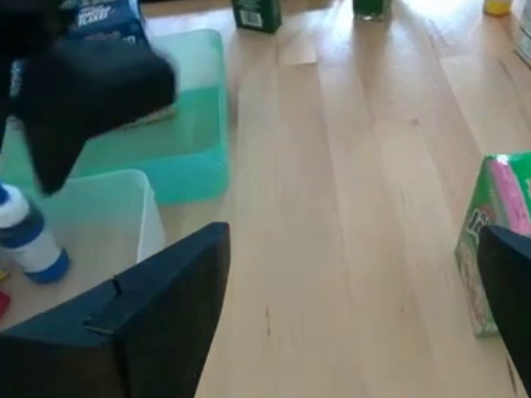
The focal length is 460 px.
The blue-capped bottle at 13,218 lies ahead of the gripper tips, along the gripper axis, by 19 centimeters.
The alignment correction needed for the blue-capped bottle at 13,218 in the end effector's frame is 22 centimeters to the left and 9 centimeters down.
